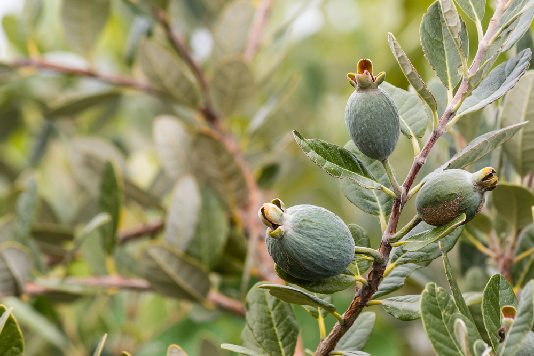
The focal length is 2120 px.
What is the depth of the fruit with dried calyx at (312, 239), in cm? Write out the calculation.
Endpoints: (265, 241), (354, 241)
Actual span ≈ 3.5 cm
Apparent span = 354 − 265 = 89 px
Distance = focal length × actual span ÷ apparent span = 2120 × 3.5 ÷ 89 = 83.4 cm
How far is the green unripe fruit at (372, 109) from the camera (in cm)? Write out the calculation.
Endpoints: (357, 64), (388, 157)
Actual span ≈ 3.9 cm
Apparent span = √((388 − 357)² + (157 − 64)²) = 98 px
Distance = focal length × actual span ÷ apparent span = 2120 × 3.9 ÷ 98 = 84.4 cm
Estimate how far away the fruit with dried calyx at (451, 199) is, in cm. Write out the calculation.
Endpoints: (416, 195), (496, 186)
Actual span ≈ 3.2 cm
Apparent span = √((496 − 416)² + (195 − 186)²) = 81 px
Distance = focal length × actual span ÷ apparent span = 2120 × 3.2 ÷ 81 = 83.8 cm
